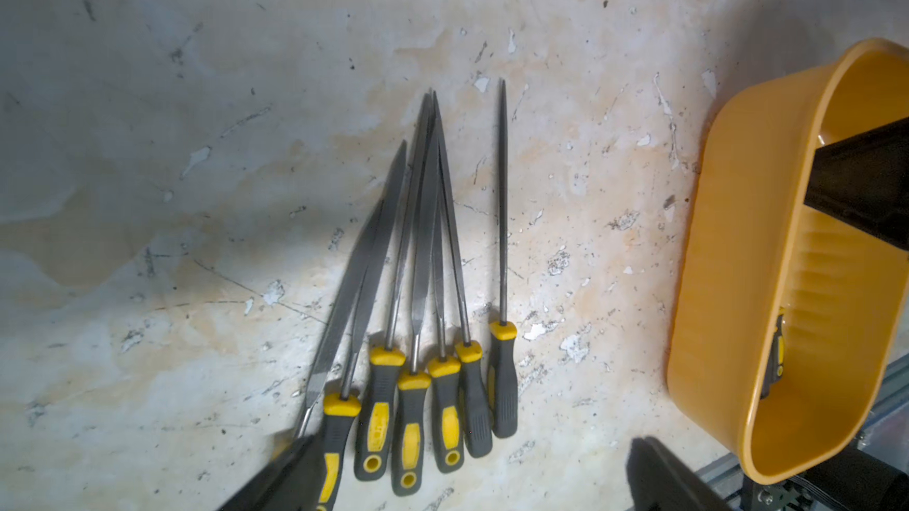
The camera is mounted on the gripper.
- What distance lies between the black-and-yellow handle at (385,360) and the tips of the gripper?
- 8.4 centimeters
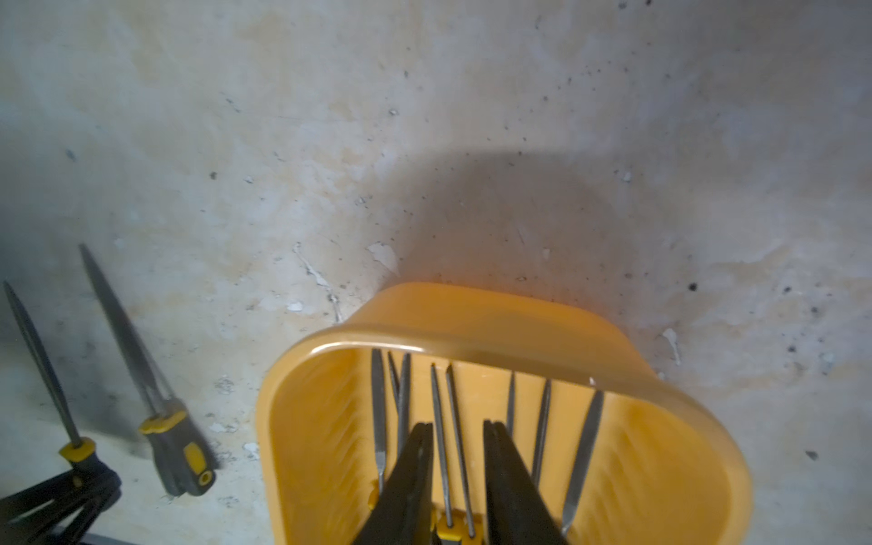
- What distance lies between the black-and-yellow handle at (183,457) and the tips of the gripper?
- 23.3 centimeters
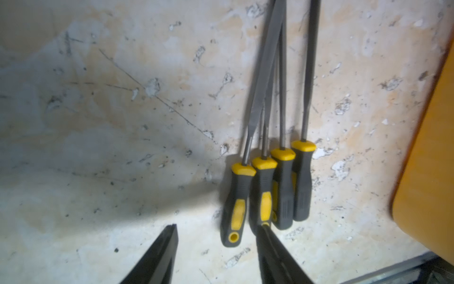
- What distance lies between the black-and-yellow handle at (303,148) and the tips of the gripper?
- 7.8 centimeters
